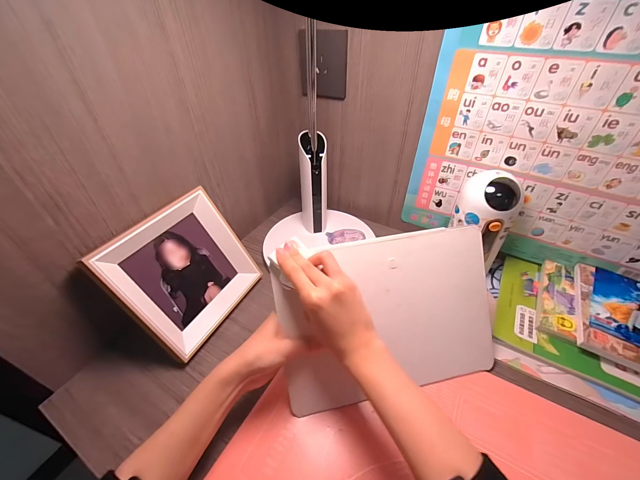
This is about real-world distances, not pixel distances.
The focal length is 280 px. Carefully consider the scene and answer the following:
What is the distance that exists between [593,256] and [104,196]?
2.271 ft

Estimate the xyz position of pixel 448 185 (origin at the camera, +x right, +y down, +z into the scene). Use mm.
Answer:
(223, -94, 490)

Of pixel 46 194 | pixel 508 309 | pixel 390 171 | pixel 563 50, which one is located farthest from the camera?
pixel 390 171

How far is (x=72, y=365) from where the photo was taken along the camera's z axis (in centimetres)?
36.1

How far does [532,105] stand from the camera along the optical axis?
372 millimetres

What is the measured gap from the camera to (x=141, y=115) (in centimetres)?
34.6

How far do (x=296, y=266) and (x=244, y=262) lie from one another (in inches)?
8.58

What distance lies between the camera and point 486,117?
40.6 centimetres

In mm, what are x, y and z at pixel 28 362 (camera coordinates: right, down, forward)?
(-332, 139, 322)

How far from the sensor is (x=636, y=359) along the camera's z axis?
0.341 m

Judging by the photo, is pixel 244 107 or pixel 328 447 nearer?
pixel 328 447

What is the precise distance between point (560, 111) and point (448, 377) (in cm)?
36.8

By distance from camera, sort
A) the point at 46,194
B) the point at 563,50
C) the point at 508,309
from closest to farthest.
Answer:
1. the point at 46,194
2. the point at 563,50
3. the point at 508,309

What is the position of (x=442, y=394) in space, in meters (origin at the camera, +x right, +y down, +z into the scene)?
(0.149, 0.188, 0.344)

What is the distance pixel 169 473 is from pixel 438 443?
0.223 meters

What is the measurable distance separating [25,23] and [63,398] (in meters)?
0.403

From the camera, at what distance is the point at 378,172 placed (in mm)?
551

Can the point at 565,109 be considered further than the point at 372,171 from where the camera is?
No

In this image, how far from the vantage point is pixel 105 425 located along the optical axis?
1.101 ft

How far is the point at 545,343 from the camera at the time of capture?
382 mm

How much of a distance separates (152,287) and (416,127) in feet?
1.518

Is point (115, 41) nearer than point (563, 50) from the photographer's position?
Yes

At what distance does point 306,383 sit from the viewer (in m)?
0.330
